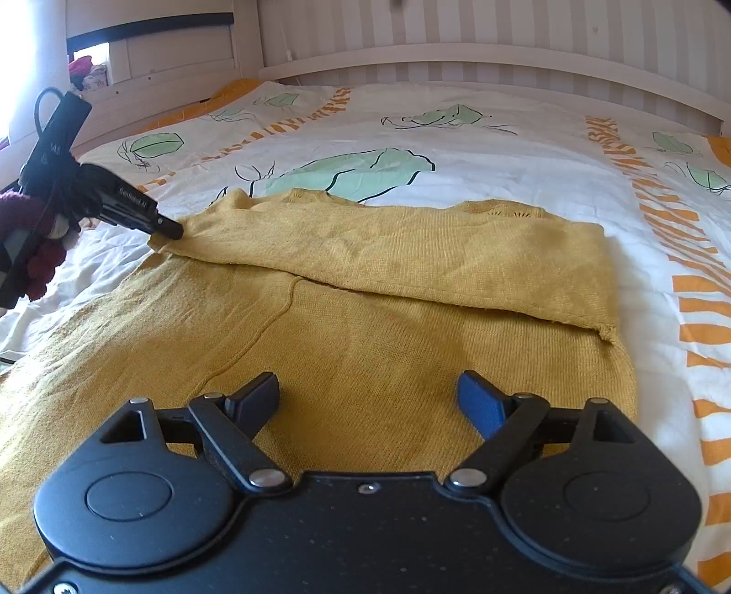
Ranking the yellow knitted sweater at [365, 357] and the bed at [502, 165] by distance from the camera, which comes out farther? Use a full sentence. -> Checking the yellow knitted sweater at [365, 357] against the bed at [502, 165], the farther from the camera turns out to be the bed.
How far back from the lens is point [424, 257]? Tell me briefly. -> Point [424, 257] is at a depth of 21.5 centimetres.
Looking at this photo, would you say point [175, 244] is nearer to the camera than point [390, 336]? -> Nope
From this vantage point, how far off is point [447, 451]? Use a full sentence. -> The estimated depth of point [447, 451] from the camera is 11.3 centimetres.
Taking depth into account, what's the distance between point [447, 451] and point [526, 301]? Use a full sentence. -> A straight line from point [447, 451] to point [526, 301] would be 9.5 centimetres long.
